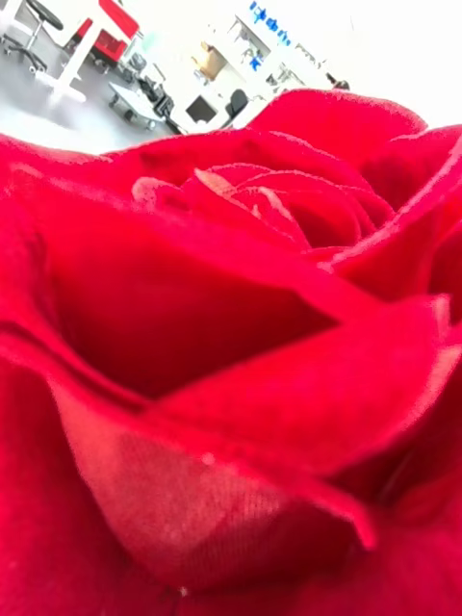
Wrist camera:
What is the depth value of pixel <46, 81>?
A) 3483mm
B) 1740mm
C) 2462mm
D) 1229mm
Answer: A
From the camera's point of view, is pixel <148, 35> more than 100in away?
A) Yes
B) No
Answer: A
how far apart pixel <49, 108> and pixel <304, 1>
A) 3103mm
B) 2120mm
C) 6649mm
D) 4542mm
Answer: A
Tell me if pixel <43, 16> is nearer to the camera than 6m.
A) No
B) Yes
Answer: B
